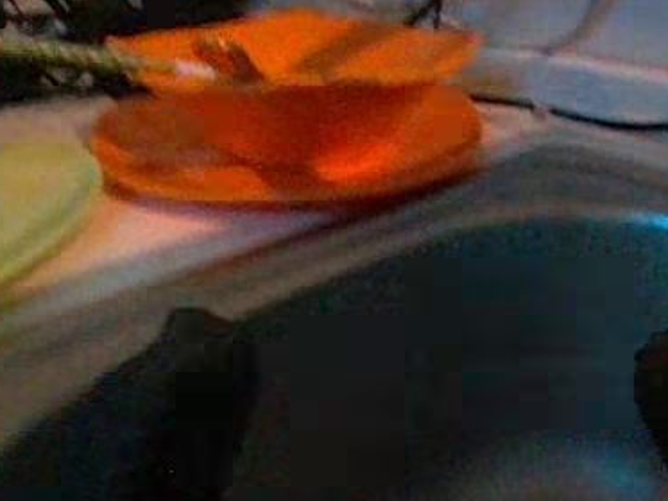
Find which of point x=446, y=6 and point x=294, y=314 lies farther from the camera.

point x=446, y=6

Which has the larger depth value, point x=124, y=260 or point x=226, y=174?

point x=226, y=174

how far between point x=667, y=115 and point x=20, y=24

21 in

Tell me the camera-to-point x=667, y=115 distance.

16 in

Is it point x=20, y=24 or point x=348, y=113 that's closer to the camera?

point x=348, y=113

